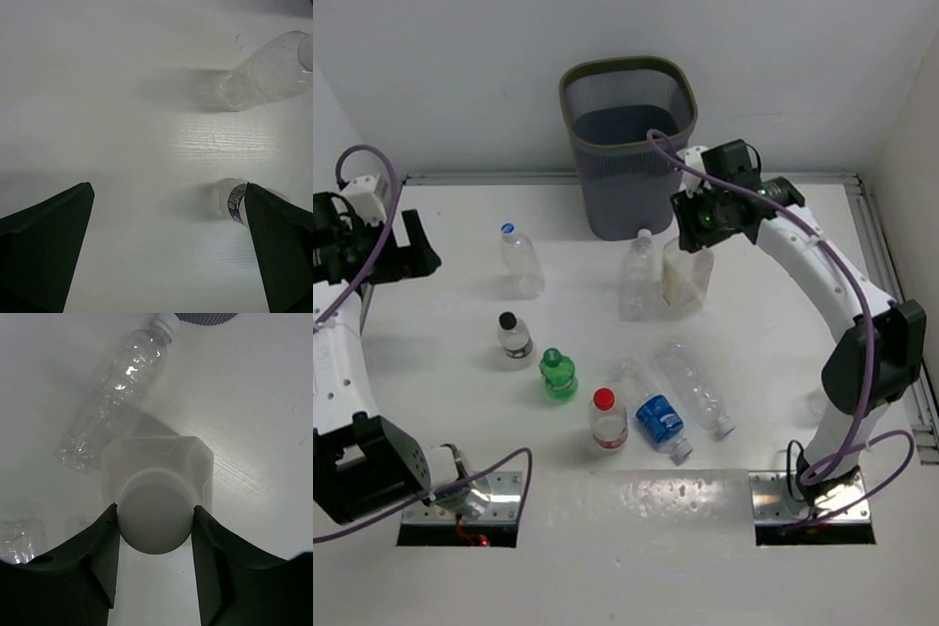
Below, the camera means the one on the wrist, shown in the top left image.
(1) I need the depth offset of pixel (223, 187) relative to the blue-capped bottle near (279, 67), please. A rough figure will do.
Solution: 15 cm
(2) What's the range from the camera to the black-capped bottle near (230, 197)? A rough figure will do.
Solution: 36 cm
(3) Compared with pixel (302, 299), is pixel (249, 208) farther from the camera?
Solution: yes
(4) Depth of pixel (47, 204) from the viewer? A rough figure will do.
Solution: 11 cm
(5) How far does the camera sit from pixel (285, 270)? A rough figure will do.
Solution: 9 cm
(6) Does pixel (69, 237) lie farther from the camera than pixel (137, 19)?
Solution: no
